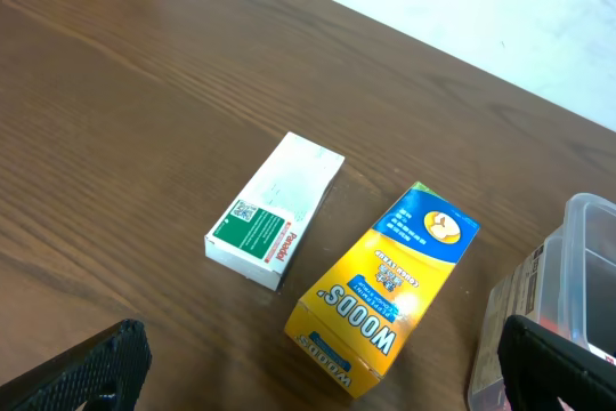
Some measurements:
If the container near column 577, row 279 were slid straight up to the top edge of the photo, would it still be in the right half?
Answer:
yes
If something struck the container near column 577, row 279 on its right as seen in the photo, would the container near column 577, row 279 move toward the edge or the middle of the frame?
Answer:
the middle
